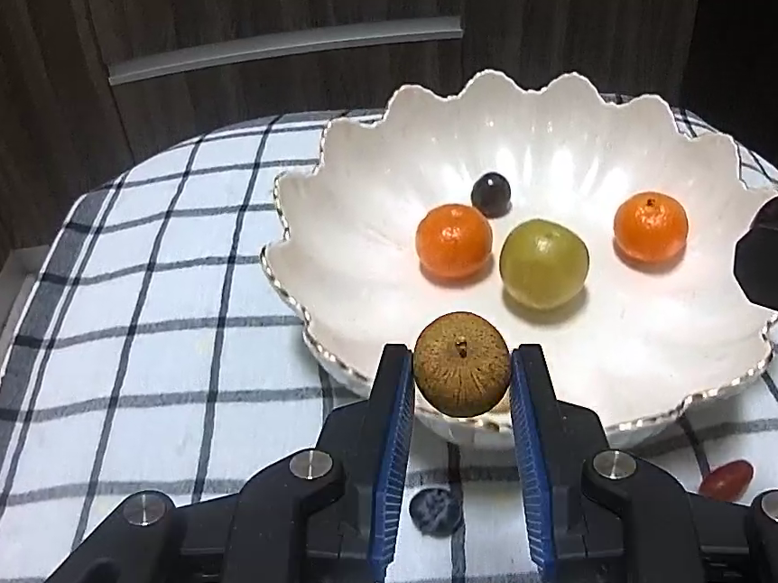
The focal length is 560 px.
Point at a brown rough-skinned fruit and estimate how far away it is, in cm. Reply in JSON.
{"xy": [462, 364], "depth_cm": 11.0}
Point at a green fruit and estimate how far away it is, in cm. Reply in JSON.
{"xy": [542, 262], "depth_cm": 27.7}
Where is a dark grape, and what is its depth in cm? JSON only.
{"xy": [490, 192], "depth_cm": 35.4}
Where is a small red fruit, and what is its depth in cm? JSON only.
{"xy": [725, 479], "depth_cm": 21.0}
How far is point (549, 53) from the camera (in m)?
0.891
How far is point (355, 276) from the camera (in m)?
0.310
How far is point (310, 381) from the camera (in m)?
0.271
